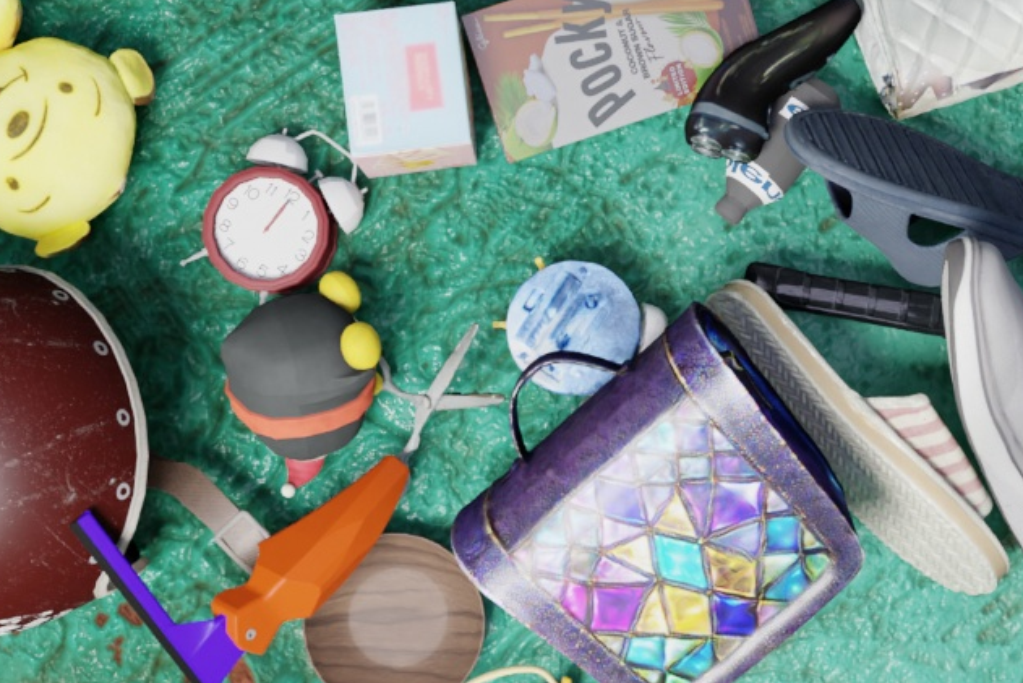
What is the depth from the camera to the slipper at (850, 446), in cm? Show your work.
Edges: (747, 280), (968, 595)
Actual size parallel to the image plane ≈ 25.1 cm
Size in pixels = sqrt((968 - 747)^2 + (595 - 280)^2) = 385 px
Focal length ≈ 1490 px
Depth = focal length * actual size / size in pixels = 1490 * 25.1 / 385 = 97.1 cm
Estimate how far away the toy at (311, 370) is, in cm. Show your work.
Edges: (265, 300), (350, 441)
Actual size parallel to the image plane ≈ 10.7 cm
Size in pixels = sqrt((350 - 265)^2 + (441 - 300)^2) = 165 px
Depth = focal length * actual size / size in pixels = 1490 * 10.7 / 165 = 96.6 cm
